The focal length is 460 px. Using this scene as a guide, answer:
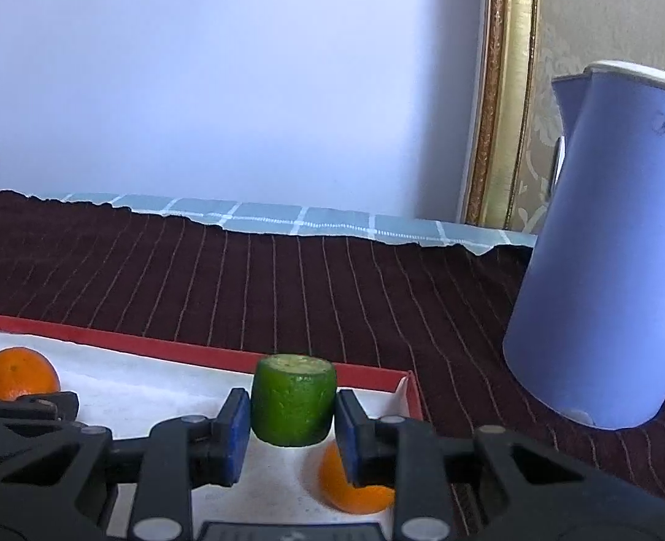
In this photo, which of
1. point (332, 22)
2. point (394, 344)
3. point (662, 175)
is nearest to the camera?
point (662, 175)

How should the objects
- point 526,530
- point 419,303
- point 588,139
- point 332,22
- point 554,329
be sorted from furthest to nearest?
point 332,22
point 419,303
point 554,329
point 588,139
point 526,530

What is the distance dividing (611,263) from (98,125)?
955mm

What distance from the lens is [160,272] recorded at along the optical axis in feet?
1.314

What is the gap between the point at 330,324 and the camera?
0.352 metres

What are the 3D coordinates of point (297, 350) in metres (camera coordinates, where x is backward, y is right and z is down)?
(-0.318, -0.025, 0.056)

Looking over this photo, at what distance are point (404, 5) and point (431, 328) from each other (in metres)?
0.572

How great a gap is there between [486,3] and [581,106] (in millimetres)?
405

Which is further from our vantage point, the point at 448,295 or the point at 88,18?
the point at 88,18

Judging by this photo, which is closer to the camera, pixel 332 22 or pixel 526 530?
pixel 526 530

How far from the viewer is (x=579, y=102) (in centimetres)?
25.4

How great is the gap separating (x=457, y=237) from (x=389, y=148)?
0.907ft

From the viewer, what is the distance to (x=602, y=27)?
517 mm

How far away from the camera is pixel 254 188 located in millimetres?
851

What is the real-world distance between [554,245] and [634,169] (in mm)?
79

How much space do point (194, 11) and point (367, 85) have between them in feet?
1.154

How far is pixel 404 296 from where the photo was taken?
1.311ft

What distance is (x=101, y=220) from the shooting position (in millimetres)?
505

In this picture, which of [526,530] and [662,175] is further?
[662,175]

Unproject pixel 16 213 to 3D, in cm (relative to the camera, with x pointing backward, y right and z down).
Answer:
(-51.3, -42.8, -8.3)

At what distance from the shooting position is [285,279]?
409 mm

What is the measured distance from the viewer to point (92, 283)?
37.0 centimetres

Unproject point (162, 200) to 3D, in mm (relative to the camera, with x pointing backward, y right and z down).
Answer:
(-598, -234, -99)
